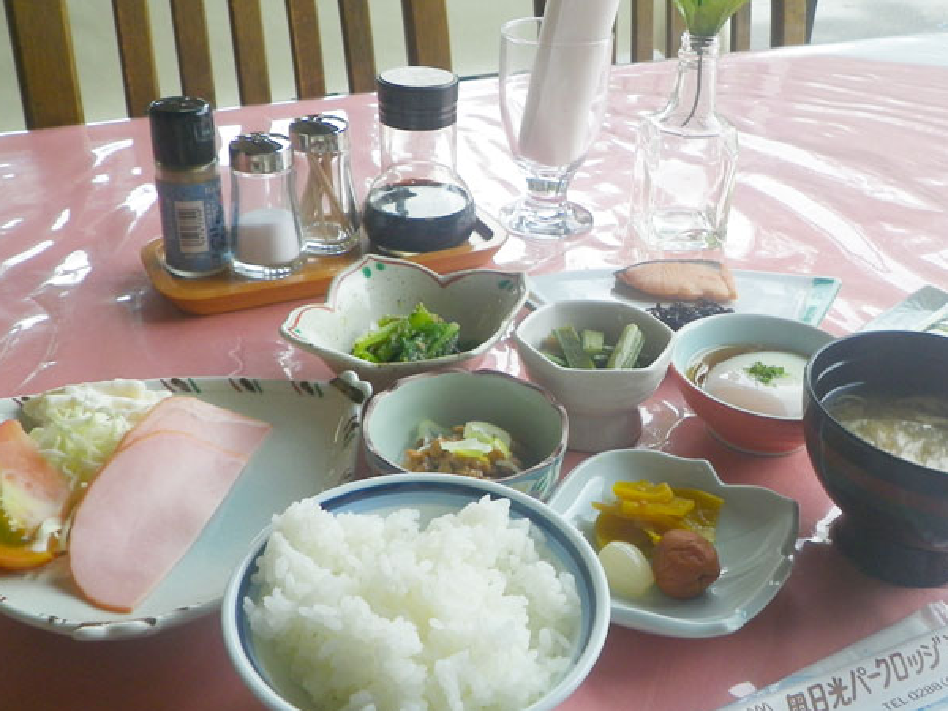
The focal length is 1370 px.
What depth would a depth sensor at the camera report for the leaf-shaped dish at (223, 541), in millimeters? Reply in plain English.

That's 500 mm.

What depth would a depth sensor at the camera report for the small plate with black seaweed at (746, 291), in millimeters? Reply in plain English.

That's 699 mm.

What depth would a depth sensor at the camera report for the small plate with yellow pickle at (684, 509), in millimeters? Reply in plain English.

That's 516 mm.

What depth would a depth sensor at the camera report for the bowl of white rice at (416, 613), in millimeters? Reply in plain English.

That's 435 mm.

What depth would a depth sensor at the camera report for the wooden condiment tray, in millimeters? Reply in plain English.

That's 683 mm.

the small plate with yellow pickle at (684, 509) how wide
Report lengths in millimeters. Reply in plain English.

91 mm

